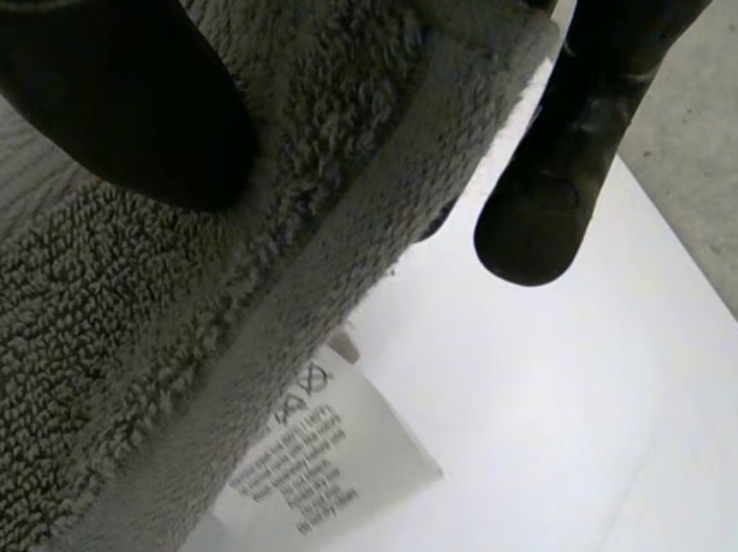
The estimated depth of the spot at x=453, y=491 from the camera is 10.4 inches.
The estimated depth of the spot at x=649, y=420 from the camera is 15.5 inches.
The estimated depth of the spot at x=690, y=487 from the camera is 15.4 inches.
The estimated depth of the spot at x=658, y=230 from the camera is 22.2 inches.
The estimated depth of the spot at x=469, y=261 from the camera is 13.7 inches.
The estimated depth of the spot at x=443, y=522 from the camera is 10.0 inches.
